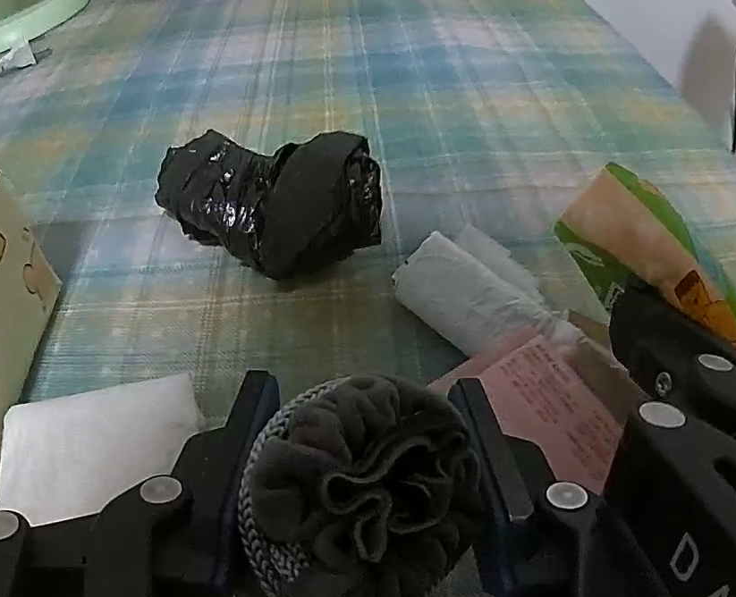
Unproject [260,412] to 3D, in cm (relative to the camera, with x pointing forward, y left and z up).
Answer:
(10.1, 2.0, -2.2)

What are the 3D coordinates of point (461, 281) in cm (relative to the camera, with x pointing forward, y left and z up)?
(17.8, -3.1, 0.5)

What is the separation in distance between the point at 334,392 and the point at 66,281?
0.565 ft

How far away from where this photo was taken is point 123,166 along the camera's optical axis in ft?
0.851

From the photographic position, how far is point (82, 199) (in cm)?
24.4

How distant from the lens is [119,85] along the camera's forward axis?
32.5 centimetres

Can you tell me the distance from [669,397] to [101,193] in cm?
25.3

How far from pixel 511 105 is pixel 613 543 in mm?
267

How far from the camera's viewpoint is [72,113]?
0.996 feet

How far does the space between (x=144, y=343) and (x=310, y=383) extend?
0.064 m

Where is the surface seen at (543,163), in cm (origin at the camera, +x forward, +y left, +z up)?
(25.0, -8.5, 6.4)

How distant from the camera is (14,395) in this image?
162mm

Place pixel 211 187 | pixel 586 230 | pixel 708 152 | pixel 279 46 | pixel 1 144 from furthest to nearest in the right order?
1. pixel 279 46
2. pixel 1 144
3. pixel 708 152
4. pixel 211 187
5. pixel 586 230

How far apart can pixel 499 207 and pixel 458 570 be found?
0.493 feet

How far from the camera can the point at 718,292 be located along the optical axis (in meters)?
0.102

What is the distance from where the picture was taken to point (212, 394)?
0.174 m

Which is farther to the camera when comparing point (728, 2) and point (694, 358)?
point (728, 2)

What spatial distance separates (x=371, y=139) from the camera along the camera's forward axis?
0.873 feet

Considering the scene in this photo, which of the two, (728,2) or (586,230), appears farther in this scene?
(728,2)

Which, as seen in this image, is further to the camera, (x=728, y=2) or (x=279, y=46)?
(x=728, y=2)

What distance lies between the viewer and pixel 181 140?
0.273 m

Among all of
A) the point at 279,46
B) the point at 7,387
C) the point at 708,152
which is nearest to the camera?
the point at 7,387

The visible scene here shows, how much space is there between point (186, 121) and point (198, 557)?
268 millimetres
